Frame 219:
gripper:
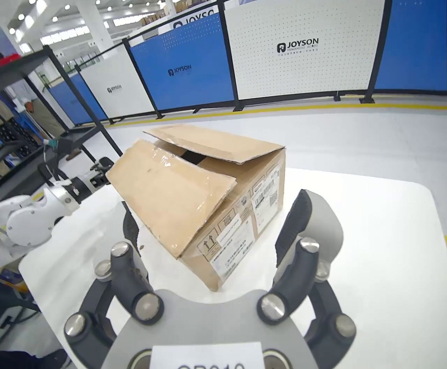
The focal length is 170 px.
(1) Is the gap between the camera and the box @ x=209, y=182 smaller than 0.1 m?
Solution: no
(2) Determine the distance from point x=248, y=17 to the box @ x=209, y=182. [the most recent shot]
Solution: 2.306 m
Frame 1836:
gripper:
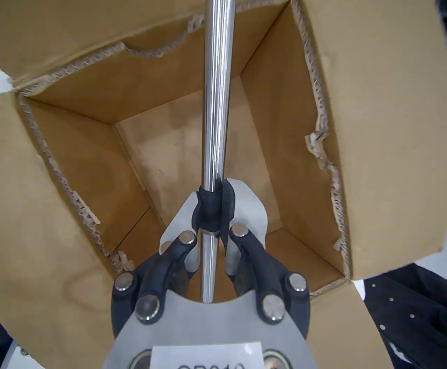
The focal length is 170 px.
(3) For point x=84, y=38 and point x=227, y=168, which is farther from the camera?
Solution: point x=227, y=168
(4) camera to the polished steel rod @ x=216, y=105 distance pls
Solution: 0.093 m
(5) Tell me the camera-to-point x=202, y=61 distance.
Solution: 0.178 m
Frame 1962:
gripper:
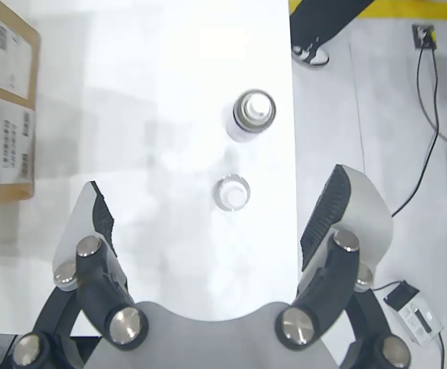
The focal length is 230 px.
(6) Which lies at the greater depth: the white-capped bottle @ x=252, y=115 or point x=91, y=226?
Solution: the white-capped bottle @ x=252, y=115
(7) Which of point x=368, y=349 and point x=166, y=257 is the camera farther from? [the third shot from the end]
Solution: point x=166, y=257
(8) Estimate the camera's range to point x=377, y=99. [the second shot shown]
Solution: 0.145 m
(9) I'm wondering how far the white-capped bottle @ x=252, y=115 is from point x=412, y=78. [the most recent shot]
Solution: 1.201 m
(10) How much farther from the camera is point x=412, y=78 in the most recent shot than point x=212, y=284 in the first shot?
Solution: 0.692 m
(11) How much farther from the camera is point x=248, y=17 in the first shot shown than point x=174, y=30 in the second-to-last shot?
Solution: 1.543 m
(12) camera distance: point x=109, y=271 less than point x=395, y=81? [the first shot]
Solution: yes
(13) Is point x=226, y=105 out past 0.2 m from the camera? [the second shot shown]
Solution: no
